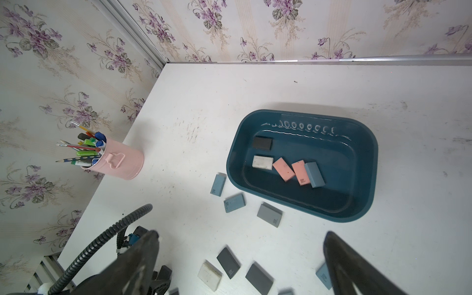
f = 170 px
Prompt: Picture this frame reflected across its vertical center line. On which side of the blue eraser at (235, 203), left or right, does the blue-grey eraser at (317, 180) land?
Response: Left.

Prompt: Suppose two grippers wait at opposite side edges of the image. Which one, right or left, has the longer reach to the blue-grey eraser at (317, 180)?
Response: Left.

